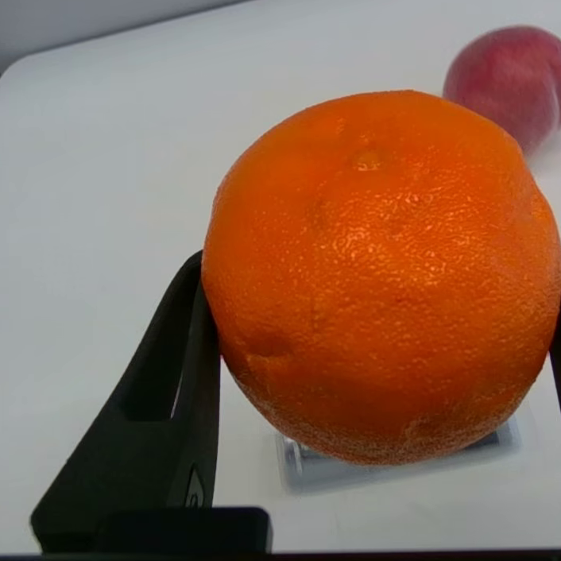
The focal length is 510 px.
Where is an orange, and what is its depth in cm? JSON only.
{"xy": [383, 256], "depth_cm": 7.8}
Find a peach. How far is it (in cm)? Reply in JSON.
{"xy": [514, 81], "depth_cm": 25.9}
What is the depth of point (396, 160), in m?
0.085
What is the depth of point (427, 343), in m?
0.079
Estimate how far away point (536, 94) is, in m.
0.259
